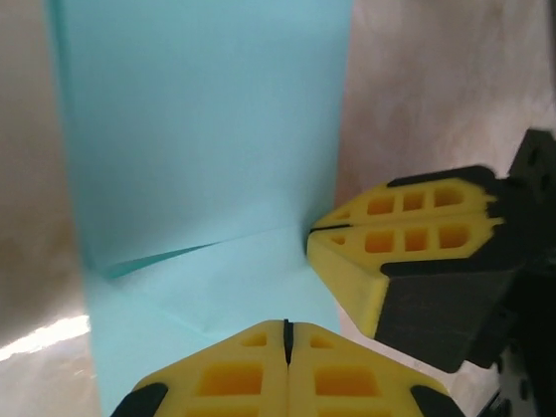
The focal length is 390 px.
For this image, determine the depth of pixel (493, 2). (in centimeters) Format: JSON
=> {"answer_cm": 22.0}
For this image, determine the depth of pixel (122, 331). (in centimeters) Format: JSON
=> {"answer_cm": 11.2}
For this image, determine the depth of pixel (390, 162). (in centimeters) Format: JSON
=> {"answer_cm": 18.4}
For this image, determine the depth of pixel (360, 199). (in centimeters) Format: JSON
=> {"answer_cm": 15.3}
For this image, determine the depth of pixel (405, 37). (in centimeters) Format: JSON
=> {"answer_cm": 17.0}
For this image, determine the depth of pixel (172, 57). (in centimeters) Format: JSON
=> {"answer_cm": 10.3}
